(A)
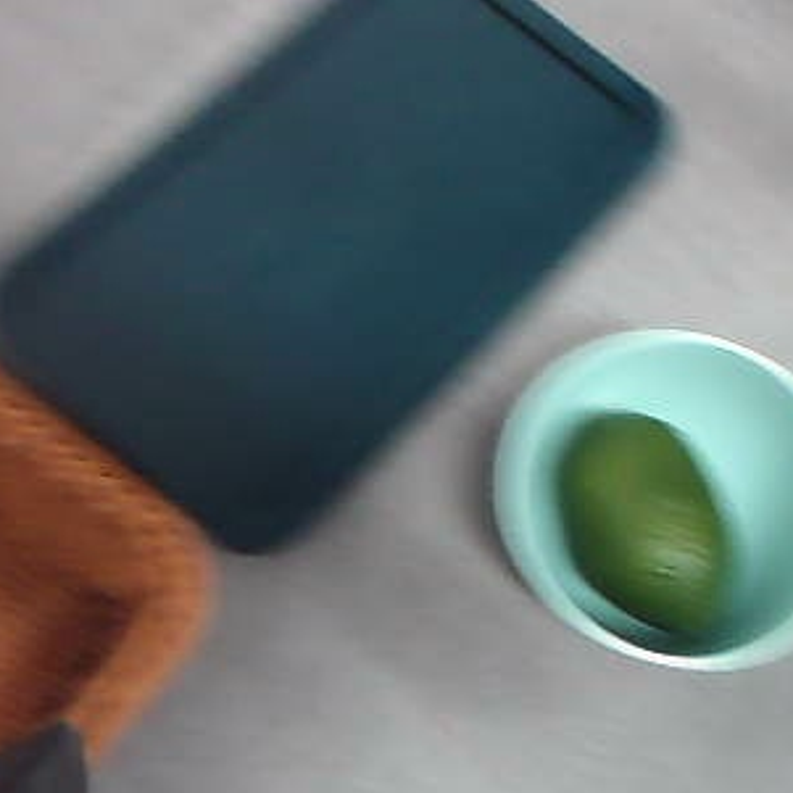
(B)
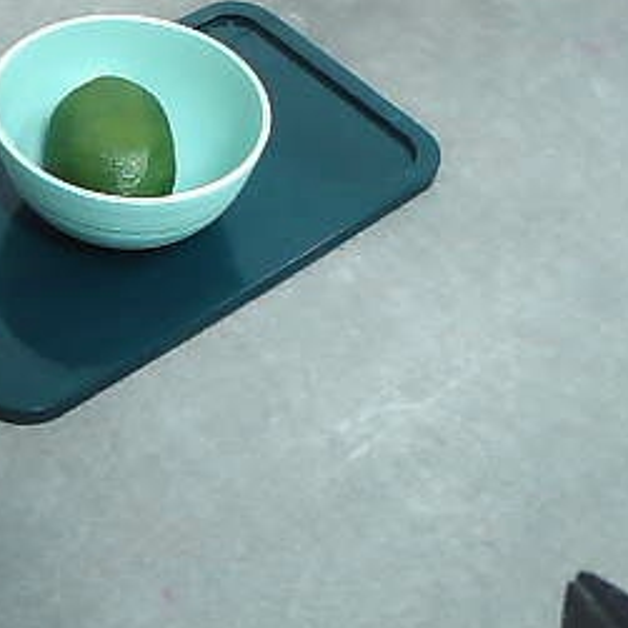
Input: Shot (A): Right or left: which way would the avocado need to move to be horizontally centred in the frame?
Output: left
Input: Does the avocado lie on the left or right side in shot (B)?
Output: left
